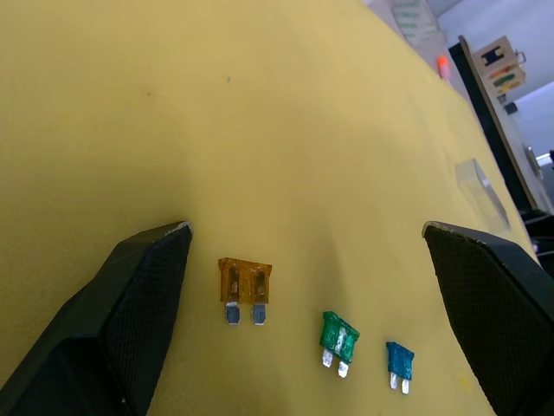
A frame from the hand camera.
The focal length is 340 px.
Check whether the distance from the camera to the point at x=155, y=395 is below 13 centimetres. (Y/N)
Y
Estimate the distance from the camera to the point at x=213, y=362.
8.8 centimetres
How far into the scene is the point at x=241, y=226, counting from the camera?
11.4 centimetres
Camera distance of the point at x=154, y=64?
11.4 centimetres
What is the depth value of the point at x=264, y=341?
10.1 centimetres
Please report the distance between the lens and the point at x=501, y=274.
6.6 centimetres
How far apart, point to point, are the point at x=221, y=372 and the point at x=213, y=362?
0.3 centimetres
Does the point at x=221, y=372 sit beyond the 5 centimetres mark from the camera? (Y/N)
Y
